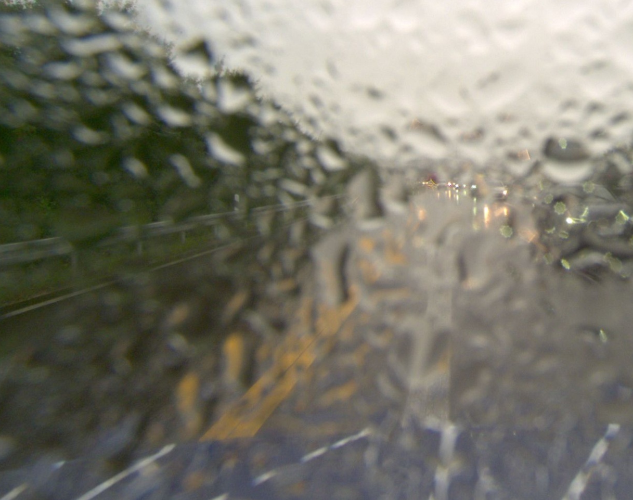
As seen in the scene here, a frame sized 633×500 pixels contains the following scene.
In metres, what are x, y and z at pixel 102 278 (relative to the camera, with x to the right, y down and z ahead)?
(-3.83, 0.46, 10.87)

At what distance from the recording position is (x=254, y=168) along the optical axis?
1150 inches

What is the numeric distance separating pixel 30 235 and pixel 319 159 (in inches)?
1524

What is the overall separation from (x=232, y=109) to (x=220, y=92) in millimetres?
868

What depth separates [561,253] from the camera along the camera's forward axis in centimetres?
949

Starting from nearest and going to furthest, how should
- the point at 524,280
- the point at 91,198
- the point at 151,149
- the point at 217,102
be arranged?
the point at 524,280
the point at 91,198
the point at 151,149
the point at 217,102

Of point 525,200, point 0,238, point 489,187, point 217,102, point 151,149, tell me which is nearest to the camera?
point 0,238

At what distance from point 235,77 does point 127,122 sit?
38.7ft

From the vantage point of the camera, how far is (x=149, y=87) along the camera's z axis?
1857cm

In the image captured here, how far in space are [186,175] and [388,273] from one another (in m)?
13.5

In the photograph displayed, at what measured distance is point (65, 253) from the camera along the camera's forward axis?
10.1m

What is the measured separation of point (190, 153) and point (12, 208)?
899cm

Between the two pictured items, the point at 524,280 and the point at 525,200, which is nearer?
the point at 524,280

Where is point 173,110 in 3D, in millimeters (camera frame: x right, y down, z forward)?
(-5460, -5815, 21344)

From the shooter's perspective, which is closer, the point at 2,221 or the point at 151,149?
the point at 2,221

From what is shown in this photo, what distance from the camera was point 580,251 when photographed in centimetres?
944

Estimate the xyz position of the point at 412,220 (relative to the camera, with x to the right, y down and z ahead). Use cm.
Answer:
(426, -124, 2041)

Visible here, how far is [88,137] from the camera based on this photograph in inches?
626

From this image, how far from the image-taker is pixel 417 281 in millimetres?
7972

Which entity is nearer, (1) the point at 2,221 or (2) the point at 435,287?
(2) the point at 435,287

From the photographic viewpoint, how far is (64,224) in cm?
1481

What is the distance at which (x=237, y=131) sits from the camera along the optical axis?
28.7 m

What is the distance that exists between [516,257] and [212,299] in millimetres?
5879
